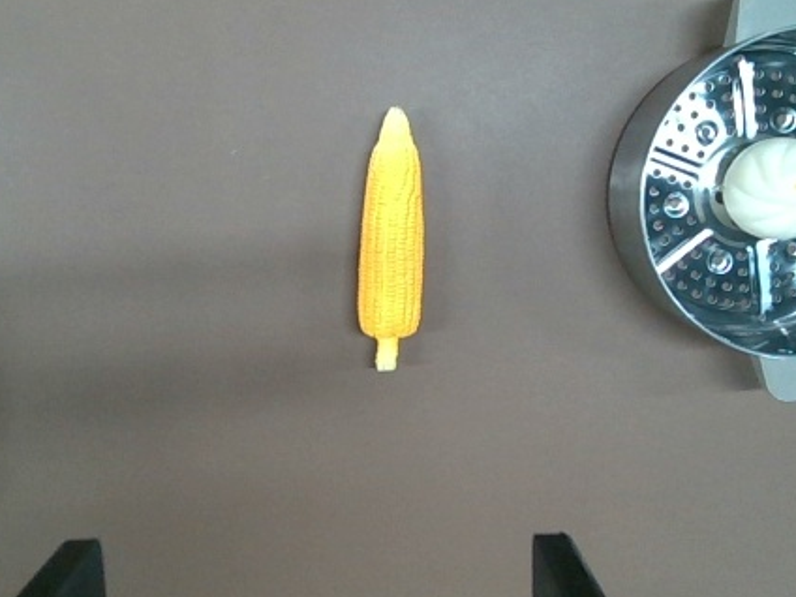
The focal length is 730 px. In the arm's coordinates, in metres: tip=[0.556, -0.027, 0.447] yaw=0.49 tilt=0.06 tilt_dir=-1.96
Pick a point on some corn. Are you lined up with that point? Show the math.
Corn: at (387, 293)
Where the gripper would land: (374, 277)
Offset right in the image ≈ 0.010 m
Offset up in the image ≈ -0.012 m
Image right, in the arm's axes = (cos(yaw), sin(yaw)) = (cos(0.49), sin(0.49)) = (0.882, 0.471)
Image up, in the arm's axes = (-sin(yaw), cos(yaw)) = (-0.471, 0.882)
Move = offset right · image right + offset up · image up = 0.010 · (0.882, 0.471) + (-0.012) · (-0.471, 0.882) = (0.014, -0.006) m
Goal = tip + move = (0.556, -0.027) + (0.014, -0.006) = (0.570, -0.033) m
Distance to move = √(0.014² + (-0.006)²) = 0.015 m
Lined up (within 0.02 m)? 0.015 < 0.02, so yes
